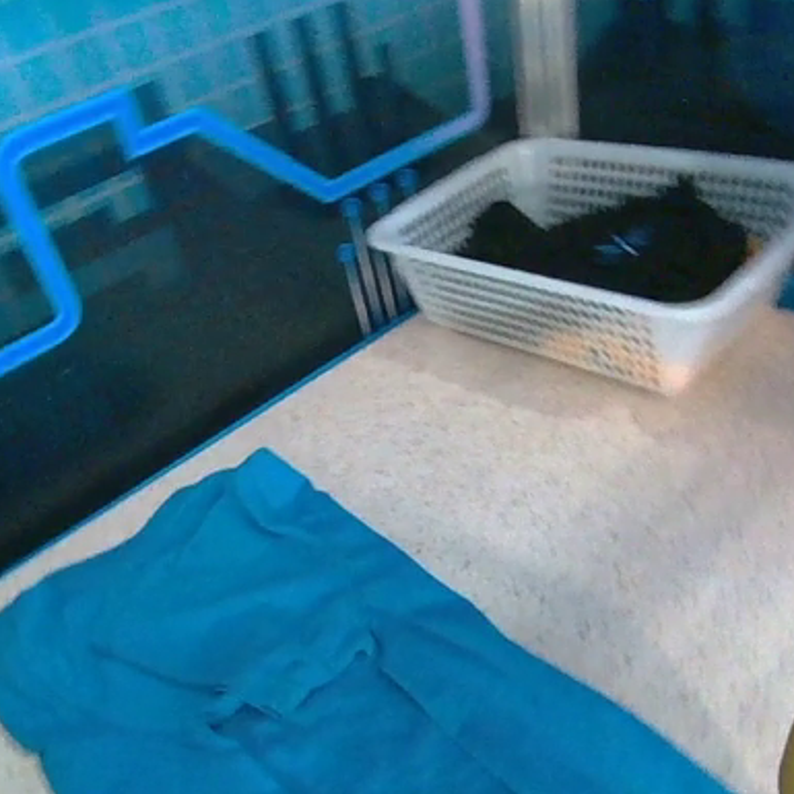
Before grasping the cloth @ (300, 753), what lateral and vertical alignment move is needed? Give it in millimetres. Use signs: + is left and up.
[45, -292]
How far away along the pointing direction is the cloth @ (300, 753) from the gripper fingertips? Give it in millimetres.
269
